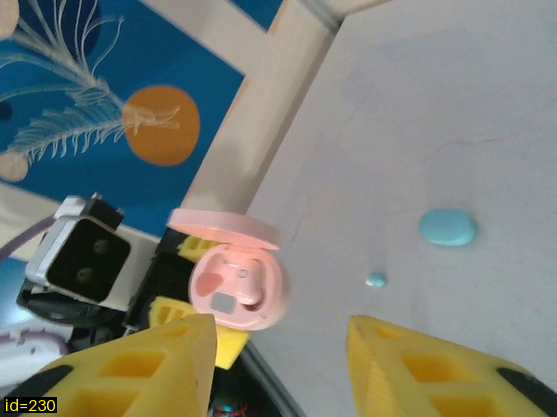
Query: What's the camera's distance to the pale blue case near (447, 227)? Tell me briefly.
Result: Roughly 37.5 cm.
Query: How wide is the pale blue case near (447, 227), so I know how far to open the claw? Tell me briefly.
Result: Roughly 4.2 cm.
